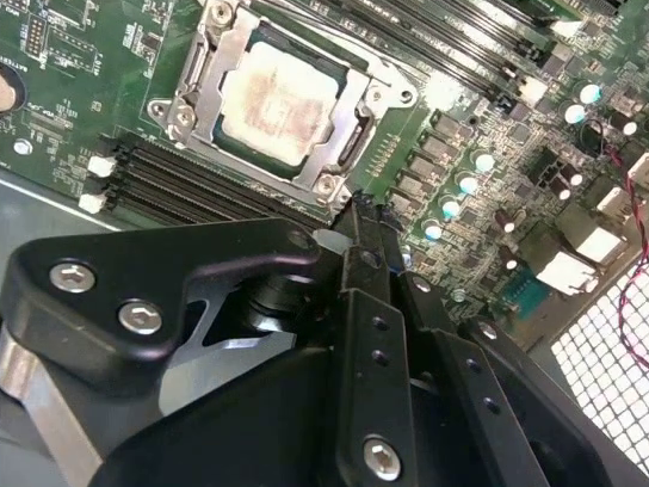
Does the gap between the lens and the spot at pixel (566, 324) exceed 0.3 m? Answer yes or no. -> No
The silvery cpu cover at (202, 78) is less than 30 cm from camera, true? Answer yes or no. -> Yes
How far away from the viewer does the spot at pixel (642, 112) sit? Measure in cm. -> 20.2 cm
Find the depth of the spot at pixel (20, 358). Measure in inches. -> 2.7 in
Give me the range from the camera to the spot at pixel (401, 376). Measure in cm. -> 8.0 cm
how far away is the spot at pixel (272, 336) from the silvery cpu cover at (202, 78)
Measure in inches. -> 5.2 in
